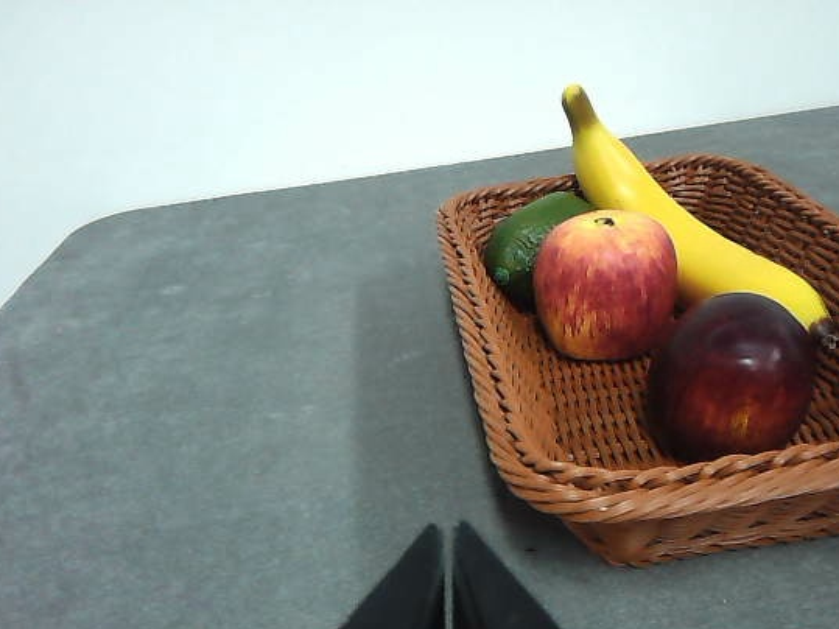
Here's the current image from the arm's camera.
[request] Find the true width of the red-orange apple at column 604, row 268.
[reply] 6.6 centimetres.
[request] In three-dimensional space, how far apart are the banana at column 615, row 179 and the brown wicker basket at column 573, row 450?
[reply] 17.4 centimetres.
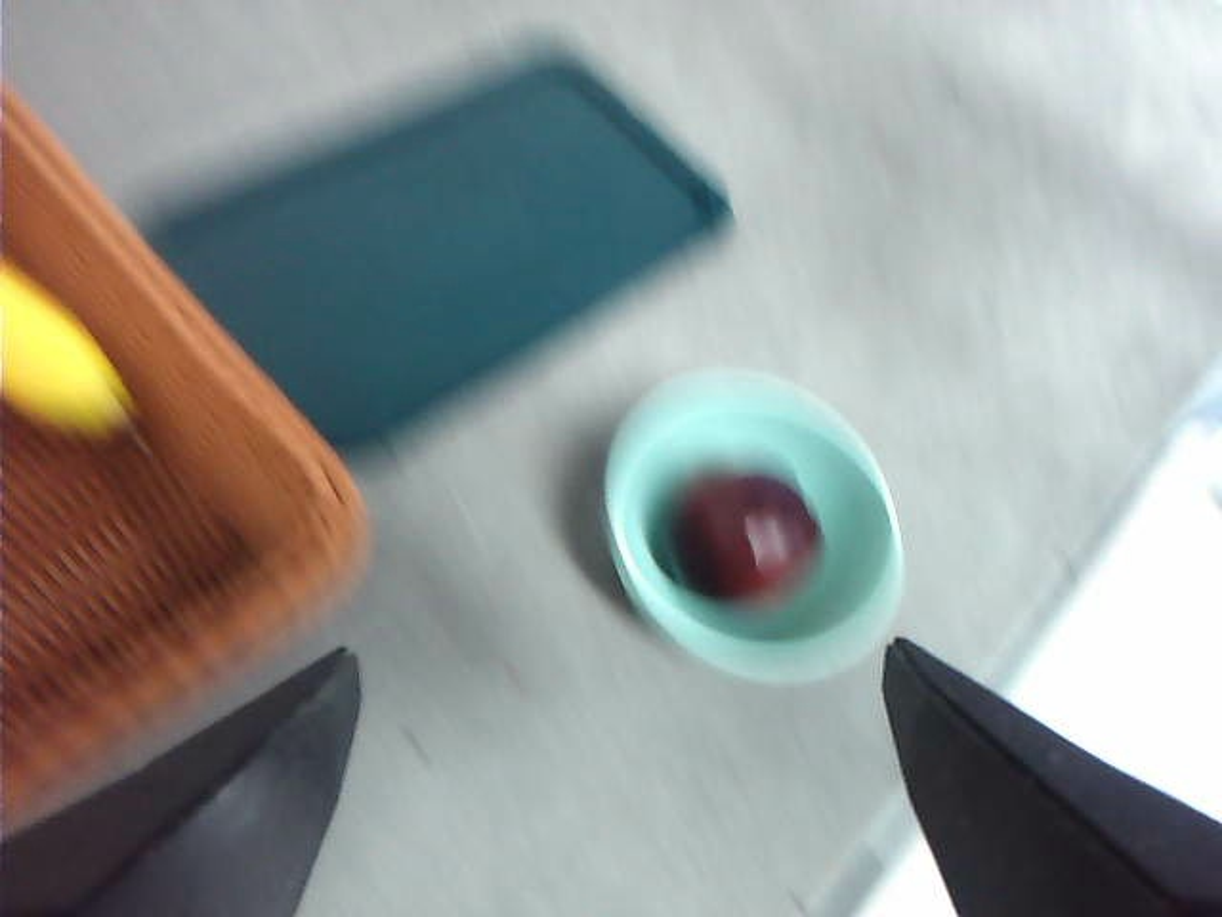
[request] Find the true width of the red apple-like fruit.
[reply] 5.9 centimetres.
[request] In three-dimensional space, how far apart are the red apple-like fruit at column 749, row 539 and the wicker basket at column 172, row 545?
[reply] 21.7 centimetres.
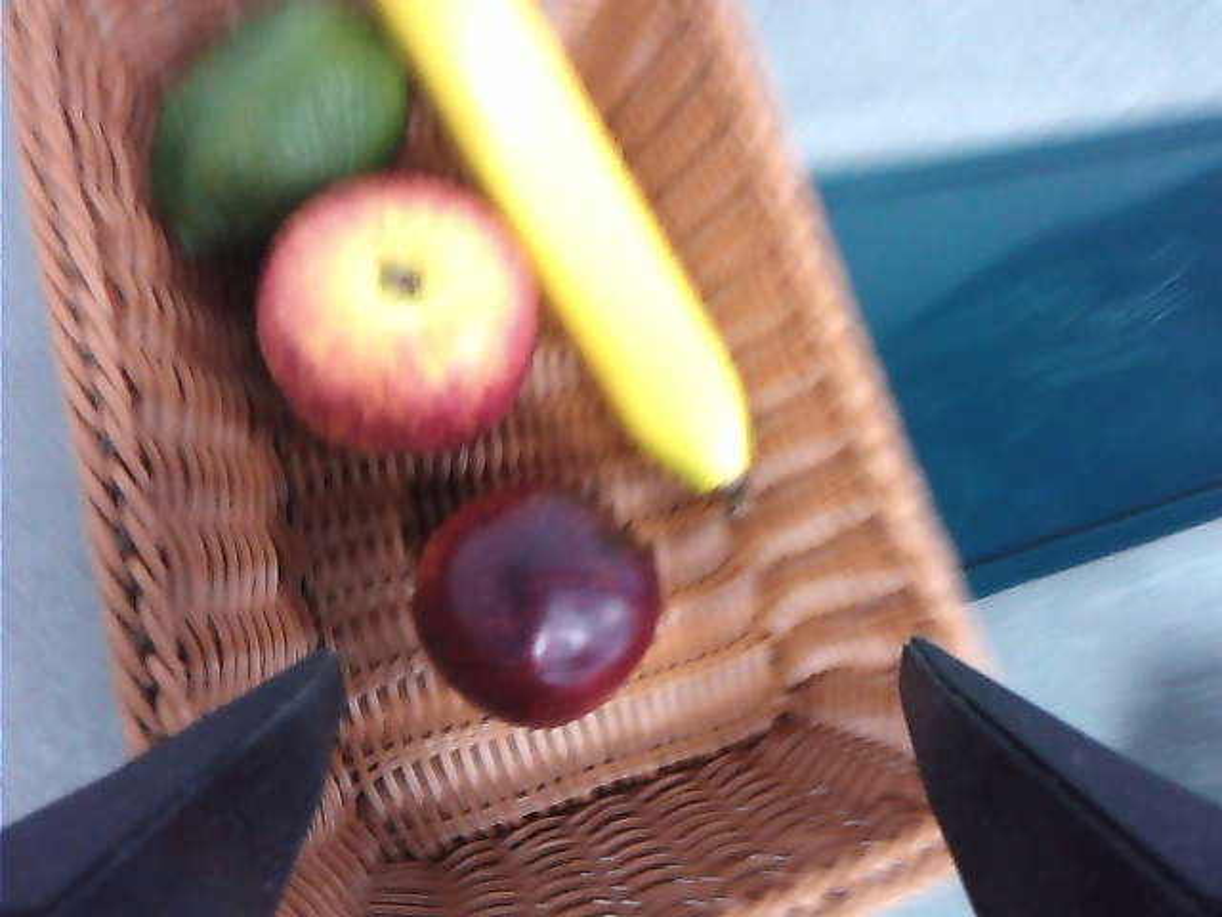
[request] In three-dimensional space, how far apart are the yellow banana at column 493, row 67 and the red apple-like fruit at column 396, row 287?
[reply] 7.3 centimetres.
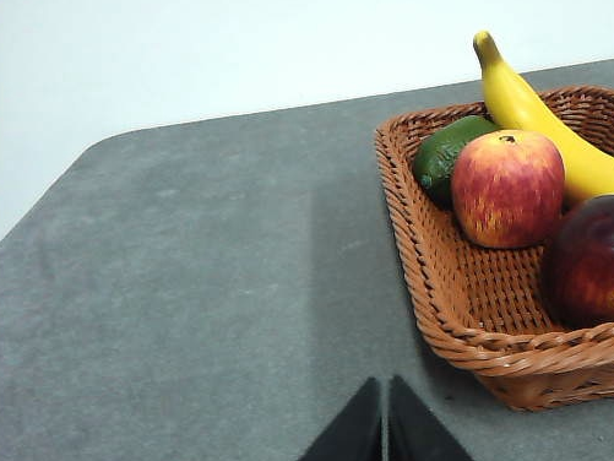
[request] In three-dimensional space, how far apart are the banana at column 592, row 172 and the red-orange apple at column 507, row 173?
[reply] 6.7 centimetres.
